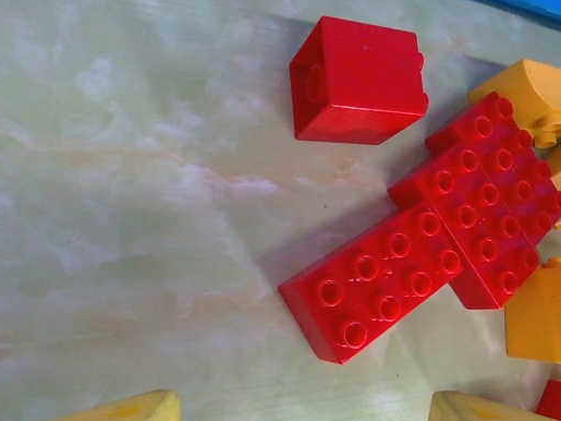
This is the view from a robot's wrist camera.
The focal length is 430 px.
Depth of the square red block near <356, 82> from the viewer? Report lengths in centimetres.

14.3 cm

How wide is the long red lego near <349, 298>, so I know how far to open the claw? Report lengths in centimetres.

3.1 cm

To pick up the square red block near <356, 82>, how wide is it across? Report lengths in centimetres.

5.0 cm

